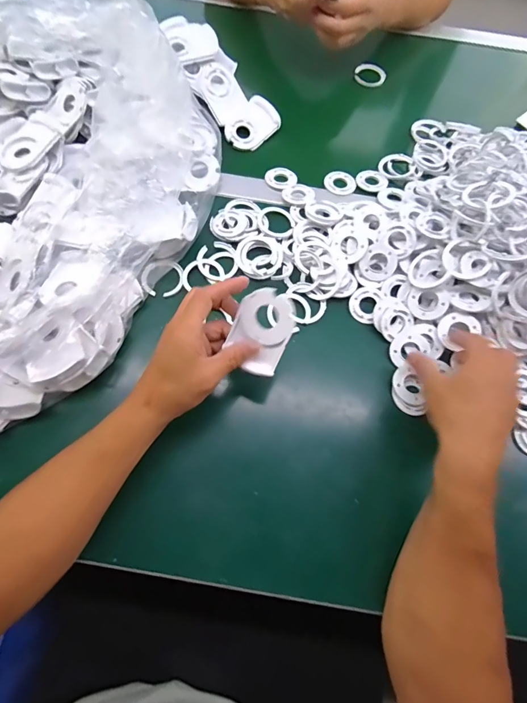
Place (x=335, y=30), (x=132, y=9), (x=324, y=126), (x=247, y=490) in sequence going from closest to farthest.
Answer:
(x=247, y=490)
(x=132, y=9)
(x=335, y=30)
(x=324, y=126)

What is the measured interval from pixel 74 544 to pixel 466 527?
31.8 cm

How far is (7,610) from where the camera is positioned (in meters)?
0.293

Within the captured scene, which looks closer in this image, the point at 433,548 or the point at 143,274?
the point at 433,548

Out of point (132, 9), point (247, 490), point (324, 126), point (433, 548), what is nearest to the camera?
point (433, 548)

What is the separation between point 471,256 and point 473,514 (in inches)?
10.87

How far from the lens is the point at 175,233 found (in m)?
0.431

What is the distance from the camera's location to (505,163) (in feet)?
1.458

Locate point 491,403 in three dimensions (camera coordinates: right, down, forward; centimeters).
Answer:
(18.9, 4.2, 31.1)

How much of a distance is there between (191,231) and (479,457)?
378 millimetres

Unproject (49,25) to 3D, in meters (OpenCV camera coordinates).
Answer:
(-0.285, -0.436, 0.474)

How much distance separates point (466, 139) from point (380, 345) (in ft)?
1.197

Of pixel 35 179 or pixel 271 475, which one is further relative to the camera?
pixel 35 179

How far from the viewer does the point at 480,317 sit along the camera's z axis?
1.425ft

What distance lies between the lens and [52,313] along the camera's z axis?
1.208ft

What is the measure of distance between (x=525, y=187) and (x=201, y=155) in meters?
0.397

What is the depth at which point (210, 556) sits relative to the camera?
1.182 ft

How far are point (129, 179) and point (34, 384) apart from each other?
0.825 ft

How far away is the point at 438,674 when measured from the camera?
0.952 ft

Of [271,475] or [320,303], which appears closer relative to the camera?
[271,475]

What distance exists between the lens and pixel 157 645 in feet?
1.579

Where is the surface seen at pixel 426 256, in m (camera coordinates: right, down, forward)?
(0.195, -0.114, 0.440)

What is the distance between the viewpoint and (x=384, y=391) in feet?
1.406
